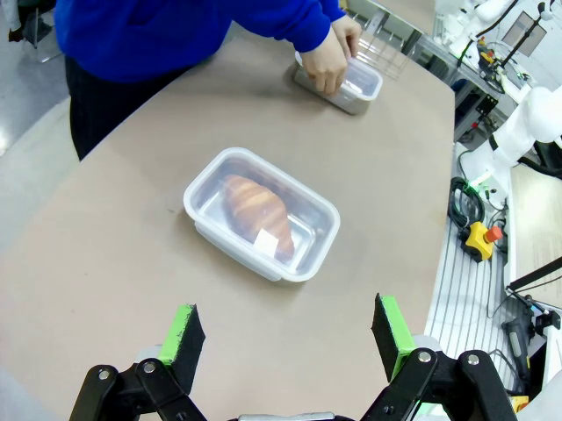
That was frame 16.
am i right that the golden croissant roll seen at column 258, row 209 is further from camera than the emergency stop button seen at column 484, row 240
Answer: no
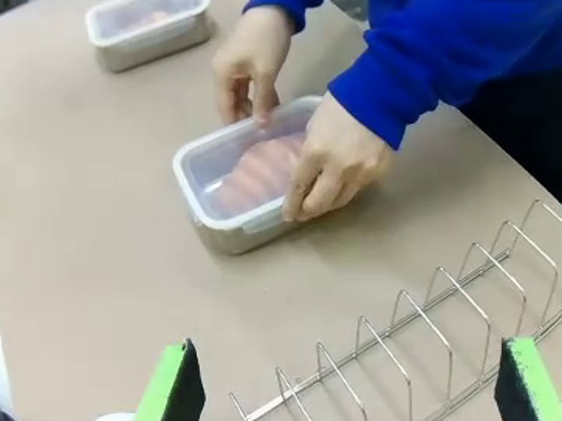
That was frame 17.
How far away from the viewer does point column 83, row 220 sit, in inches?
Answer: 24.9 inches
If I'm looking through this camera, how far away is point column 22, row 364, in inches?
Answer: 20.5 inches
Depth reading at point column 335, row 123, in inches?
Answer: 19.6 inches
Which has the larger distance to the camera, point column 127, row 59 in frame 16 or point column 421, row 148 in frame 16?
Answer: point column 421, row 148 in frame 16
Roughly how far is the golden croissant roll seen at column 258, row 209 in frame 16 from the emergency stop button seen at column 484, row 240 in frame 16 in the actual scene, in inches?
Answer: 25.1 inches
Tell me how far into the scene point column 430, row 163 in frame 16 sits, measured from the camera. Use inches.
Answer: 26.0 inches
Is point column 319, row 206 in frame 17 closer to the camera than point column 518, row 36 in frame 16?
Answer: yes
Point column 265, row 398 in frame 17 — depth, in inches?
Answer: 18.5 inches
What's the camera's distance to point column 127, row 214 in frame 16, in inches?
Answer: 15.8 inches
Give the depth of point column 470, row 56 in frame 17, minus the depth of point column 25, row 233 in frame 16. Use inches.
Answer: 4.5 inches
